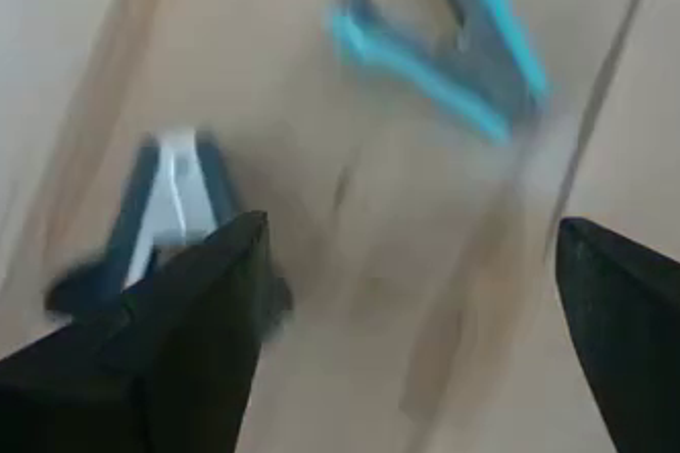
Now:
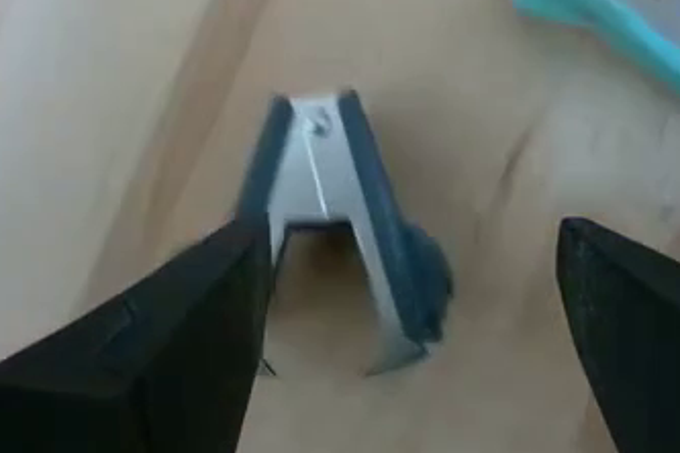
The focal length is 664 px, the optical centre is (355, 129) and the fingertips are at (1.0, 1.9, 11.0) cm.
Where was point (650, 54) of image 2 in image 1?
[436, 98]
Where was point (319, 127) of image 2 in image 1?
[181, 162]
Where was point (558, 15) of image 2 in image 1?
[371, 66]
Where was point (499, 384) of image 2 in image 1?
[339, 360]
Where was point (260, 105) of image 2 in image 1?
[134, 144]
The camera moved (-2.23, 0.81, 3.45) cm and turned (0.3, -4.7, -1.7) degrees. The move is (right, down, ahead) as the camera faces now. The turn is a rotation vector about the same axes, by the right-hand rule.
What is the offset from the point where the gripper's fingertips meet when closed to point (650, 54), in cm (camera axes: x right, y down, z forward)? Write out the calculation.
Same point in image 1: (436, 98)
Lens distortion: small
Without the rotation = (436, 98) rotated by (-0.3, 4.7, 1.7) degrees = (493, 104)
Disparity in x = 493 - 650 = -157 px
Pixels from centre = 493 - 355 = 138 px
Depth = (focal length × move right - pixels from centre × move ahead) / disparity = (664 × (-2.23) - 138 × 3.45) / (-157) = (-1480.72 - 476.1) / (-157) = -1956.82 / (-157) = 12.5 cm
Right of the camera = (x - centre x) × depth / focal length = (650 - 355) × 12.5 / 664 = 5.6 cm
Down from the camera = (y - centre y) × depth / focal length = (54 - 129) × 12.5 / 664 = -1.4 cm
Offset = (right, down, depth) - fingertips = (5.6, -1.4, 12.5) - (1.0, 1.9, 11.0) = (4.6, -3.3, 1.5) cm
Between the fingers? no
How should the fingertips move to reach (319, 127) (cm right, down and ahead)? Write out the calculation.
Same point in image 1: (181, 162)
Lens distortion: small
Without the rotation = (181, 162) rotated by (-0.3, 4.7, 1.7) degrees = (237, 161)
Disparity in x = 237 - 319 = -82 px
Pixels from centre = 237 - 355 = -118 px
Depth = (focal length × move right - pixels from centre × move ahead) / disparity = (664 × (-2.23) - (-118) × 3.45) / (-82) = (-1480.72 - (-407.1)) / (-82) = -1073.62 / (-82) = 13.1 cm
Right of the camera = (x - centre x) × depth / focal length = (319 - 355) × 13.1 / 664 = -0.7 cm
Down from the camera = (y - centre y) × depth / focal length = (127 - 129) × 13.1 / 664 = 0.0 cm
Offset = (right, down, depth) - fingertips = (-0.7, 0.0, 13.1) - (1.0, 1.9, 11.0) = (-1.7, -1.9, 2.1) cm
Between the fingers? no
